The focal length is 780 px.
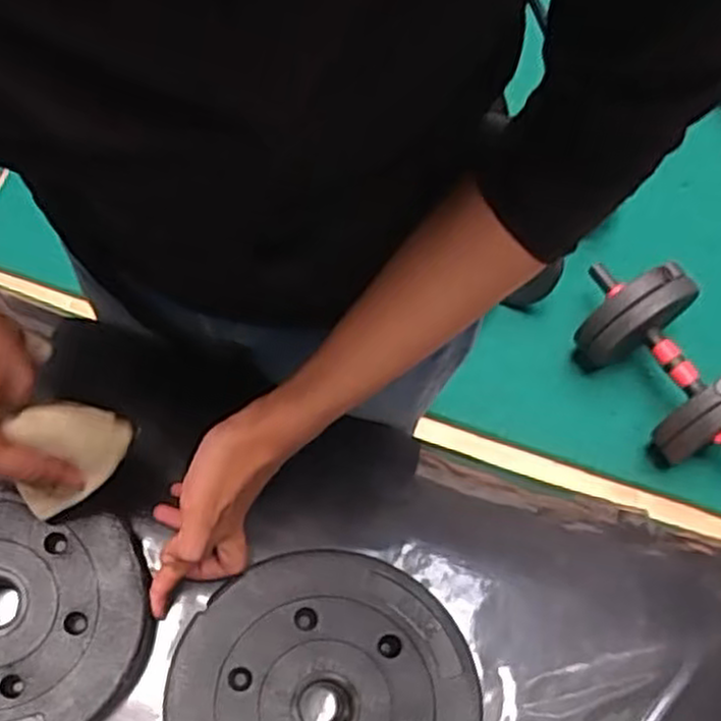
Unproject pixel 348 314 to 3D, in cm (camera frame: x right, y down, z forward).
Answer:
(-0.9, -1.8, 42.4)

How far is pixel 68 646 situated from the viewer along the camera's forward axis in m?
0.44

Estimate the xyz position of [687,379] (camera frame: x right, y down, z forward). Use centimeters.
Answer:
(47.5, 4.8, 121.0)

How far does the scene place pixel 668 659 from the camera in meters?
0.52

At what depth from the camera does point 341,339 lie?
421 millimetres

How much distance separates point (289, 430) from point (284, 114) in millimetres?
154

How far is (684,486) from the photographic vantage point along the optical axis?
4.071 ft

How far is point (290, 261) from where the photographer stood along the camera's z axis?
406 mm

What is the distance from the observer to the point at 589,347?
125.4 centimetres

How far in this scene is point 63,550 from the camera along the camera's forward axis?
0.46 m

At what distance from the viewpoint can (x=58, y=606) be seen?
0.45 meters

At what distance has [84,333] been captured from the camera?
0.66 m

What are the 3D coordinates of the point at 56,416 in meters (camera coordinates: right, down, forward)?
(-0.164, 0.033, 0.405)
